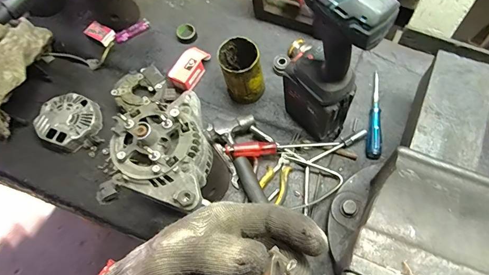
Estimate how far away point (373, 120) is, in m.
0.637
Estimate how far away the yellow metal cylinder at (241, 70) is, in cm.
62.3
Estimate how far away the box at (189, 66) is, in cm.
66.4
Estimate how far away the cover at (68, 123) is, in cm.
64.7
